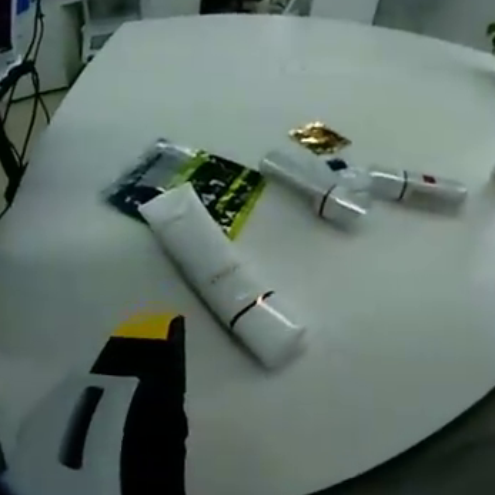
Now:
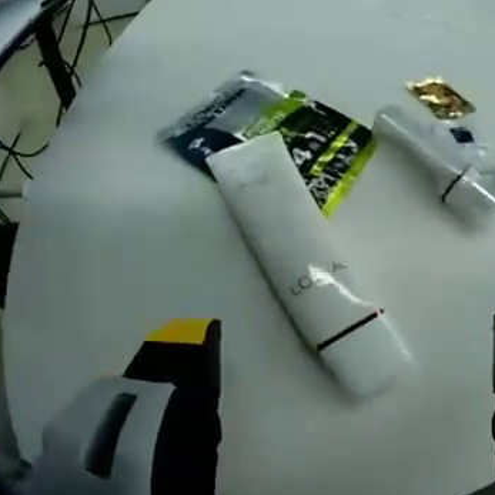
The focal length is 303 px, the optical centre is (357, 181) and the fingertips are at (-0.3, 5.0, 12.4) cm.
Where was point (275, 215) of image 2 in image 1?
[194, 241]
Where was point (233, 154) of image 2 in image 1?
[158, 202]
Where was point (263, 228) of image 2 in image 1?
[186, 252]
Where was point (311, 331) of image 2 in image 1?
[226, 316]
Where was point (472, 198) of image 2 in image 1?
[339, 210]
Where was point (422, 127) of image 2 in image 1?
[300, 164]
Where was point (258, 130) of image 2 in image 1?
[175, 183]
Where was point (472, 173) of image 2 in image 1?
[340, 192]
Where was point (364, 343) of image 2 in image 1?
[263, 317]
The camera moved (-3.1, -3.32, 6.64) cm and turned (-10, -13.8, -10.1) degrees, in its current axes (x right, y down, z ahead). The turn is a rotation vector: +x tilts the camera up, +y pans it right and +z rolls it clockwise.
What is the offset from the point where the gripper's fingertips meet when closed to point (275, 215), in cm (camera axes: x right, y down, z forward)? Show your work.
Match in image 1: (194, 241)
Lens distortion: large, but it has little effect on this depth
Corrected for the turn = (194, 241) rotated by (10, 13.8, 10.1) degrees = (277, 164)
Parallax in y = 164 - 215 = -51 px
Pixels from centre = 164 - 181 = -17 px
Depth = (focal length · move down - pixels from centre · move ahead) / parallax = (303 · (-3.32) - (-17) · 6.64) / (-51) = (-1005.96 - (-112.88)) / (-51) = -893.08 / (-51) = 17.5 cm
Right of the camera = (x - centre x) · depth / focal length = (275 - 357) · 17.5 / 303 = -4.7 cm
Down from the camera = (y - centre y) · depth / focal length = (215 - 181) · 17.5 / 303 = 2.0 cm
Offset = (right, down, depth) - fingertips = (-4.7, 2.0, 17.5) - (-0.3, 5.0, 12.4) = (-4.4, -3.0, 5.1) cm
If I closed now, would that point be between the fingertips? no
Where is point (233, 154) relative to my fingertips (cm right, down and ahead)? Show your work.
Match in image 1: (158, 202)
Lens distortion: large, but it has little effect on this depth
Corrected for the turn = (158, 202) rotated by (10, 13.8, 10.1) degrees = (252, 124)
Parallax in y = 124 - 154 = -30 px
Pixels from centre = 124 - 181 = -57 px
Depth = (focal length · move down - pixels from centre · move ahead) / parallax = (303 · (-3.32) - (-57) · 6.64) / (-30) = (-1005.96 - (-378.48)) / (-30) = -627.48 / (-30) = 20.9 cm
Right of the camera ≈ -9.1 cm
Down from the camera ≈ -2.0 cm
Offset = (right, down, depth) - fingertips = (-9.1, -2.0, 20.9) - (-0.3, 5.0, 12.4) = (-8.8, -7.0, 8.5) cm
If I closed now, would that point be between the fingertips? no
